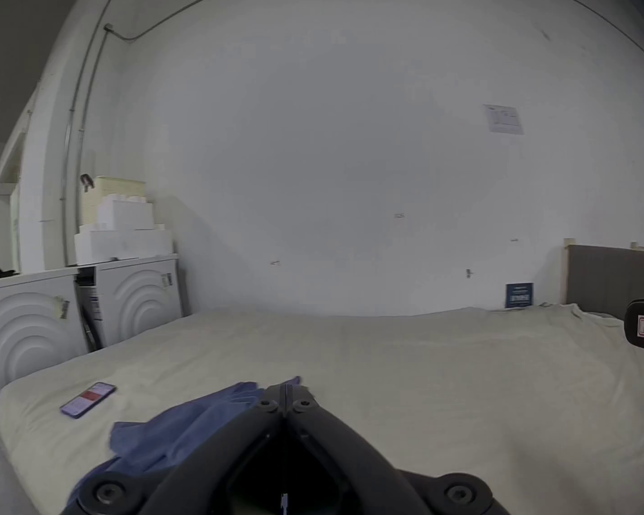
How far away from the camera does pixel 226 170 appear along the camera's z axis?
4.423 ft

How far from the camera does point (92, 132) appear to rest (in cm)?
133.4

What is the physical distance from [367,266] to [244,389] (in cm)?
85.3

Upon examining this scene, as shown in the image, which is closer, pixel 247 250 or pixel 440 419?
pixel 440 419

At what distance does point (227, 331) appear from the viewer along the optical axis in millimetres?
949

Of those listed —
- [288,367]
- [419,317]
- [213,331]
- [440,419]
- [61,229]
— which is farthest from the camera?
[61,229]

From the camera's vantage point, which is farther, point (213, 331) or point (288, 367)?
point (213, 331)

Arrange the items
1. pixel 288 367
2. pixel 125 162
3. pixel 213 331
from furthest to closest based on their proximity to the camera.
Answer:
pixel 125 162
pixel 213 331
pixel 288 367

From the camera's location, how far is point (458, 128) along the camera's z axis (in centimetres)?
108.6

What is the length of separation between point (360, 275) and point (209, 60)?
1.732 metres

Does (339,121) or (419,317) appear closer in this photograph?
(419,317)

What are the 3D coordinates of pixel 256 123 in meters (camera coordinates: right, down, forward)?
(-0.348, -0.764, 1.292)

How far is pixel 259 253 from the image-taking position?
133.8cm

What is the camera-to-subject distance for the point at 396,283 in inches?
47.19

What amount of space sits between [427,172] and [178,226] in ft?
4.790

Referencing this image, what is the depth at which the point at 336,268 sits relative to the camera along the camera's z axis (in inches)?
49.51

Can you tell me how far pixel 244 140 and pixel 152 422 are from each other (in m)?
1.391

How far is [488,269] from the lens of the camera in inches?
43.40

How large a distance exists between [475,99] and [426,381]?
135.7 centimetres

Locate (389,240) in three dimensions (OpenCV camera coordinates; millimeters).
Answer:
(321, -84, 1198)

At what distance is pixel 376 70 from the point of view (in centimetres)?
113.6

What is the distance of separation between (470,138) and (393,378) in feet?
3.863

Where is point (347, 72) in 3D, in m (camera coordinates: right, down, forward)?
(0.172, -1.001, 1.168)
